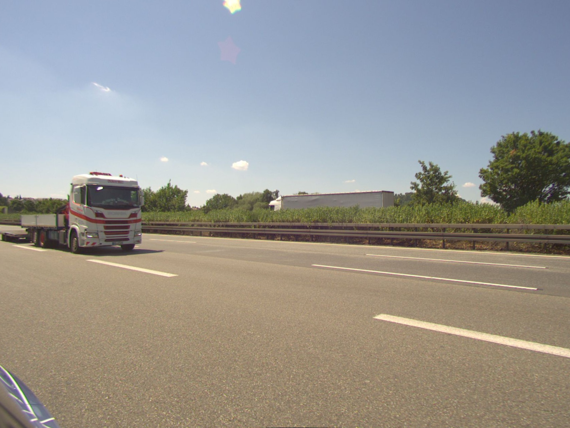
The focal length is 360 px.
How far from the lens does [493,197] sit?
117ft

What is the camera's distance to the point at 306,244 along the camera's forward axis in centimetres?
2207

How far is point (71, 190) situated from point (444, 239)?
17.4 metres

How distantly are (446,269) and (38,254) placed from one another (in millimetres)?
17525

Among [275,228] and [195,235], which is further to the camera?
[195,235]

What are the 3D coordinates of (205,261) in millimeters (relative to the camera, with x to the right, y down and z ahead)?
(-2883, 1689, 13092)

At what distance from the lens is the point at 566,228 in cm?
1311

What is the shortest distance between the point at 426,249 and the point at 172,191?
68950 mm

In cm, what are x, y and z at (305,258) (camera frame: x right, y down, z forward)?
(82, 168, 1376)

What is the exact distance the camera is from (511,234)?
14.9 meters

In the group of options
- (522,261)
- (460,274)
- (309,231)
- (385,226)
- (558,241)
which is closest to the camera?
(460,274)

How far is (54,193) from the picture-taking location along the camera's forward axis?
59.5ft

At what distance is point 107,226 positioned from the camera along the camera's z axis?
710 inches

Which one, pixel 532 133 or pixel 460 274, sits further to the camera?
pixel 532 133

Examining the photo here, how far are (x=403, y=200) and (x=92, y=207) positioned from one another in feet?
87.2

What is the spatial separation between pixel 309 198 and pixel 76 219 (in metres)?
27.4

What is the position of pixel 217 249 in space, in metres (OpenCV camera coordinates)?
(-3.44, 1.79, 18.45)

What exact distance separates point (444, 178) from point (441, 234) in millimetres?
23739

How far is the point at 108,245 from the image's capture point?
60.7ft

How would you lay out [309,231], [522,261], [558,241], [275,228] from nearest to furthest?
[522,261]
[558,241]
[309,231]
[275,228]

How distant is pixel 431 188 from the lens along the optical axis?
4032 cm

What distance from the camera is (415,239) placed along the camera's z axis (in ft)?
55.6

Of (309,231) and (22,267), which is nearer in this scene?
(22,267)
